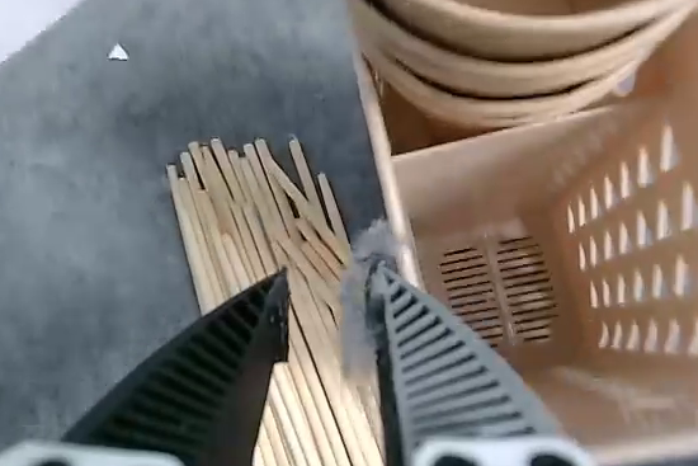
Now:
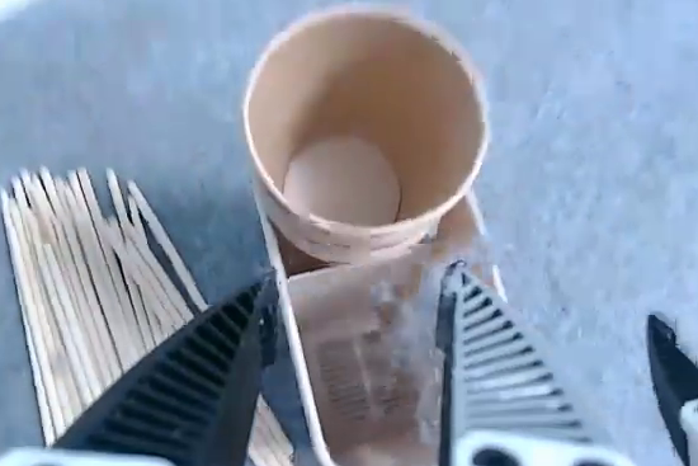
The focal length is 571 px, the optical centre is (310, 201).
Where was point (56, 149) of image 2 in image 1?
[227, 112]
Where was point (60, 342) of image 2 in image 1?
hidden
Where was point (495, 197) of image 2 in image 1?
out of view
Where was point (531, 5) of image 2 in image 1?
out of view
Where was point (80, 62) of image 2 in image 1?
out of view
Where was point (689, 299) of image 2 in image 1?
out of view
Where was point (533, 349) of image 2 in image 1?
on the gripper
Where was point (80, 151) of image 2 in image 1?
[255, 115]
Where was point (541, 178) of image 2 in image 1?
out of view
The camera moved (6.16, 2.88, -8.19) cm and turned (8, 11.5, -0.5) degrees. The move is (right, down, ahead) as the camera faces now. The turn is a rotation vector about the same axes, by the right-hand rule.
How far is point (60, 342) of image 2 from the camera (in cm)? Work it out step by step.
Match in image 1: hidden, so can't triangulate
Estimated depth: about 33.9 cm
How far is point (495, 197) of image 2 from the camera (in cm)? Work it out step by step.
Match in image 1: out of view, so can't triangulate
Estimated depth: about 36.6 cm
